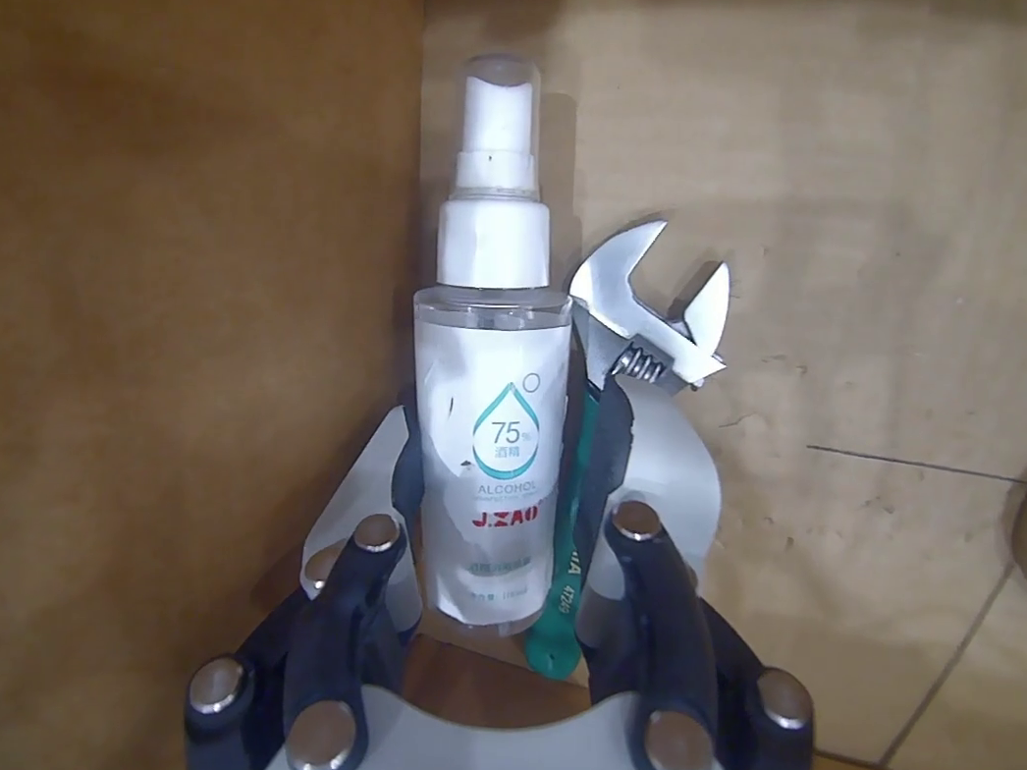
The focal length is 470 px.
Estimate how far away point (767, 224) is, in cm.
10.2
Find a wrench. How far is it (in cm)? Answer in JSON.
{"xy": [614, 300], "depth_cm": 11.6}
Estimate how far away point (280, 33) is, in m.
0.079
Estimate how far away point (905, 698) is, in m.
0.131
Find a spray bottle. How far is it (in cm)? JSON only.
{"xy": [489, 429], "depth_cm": 10.6}
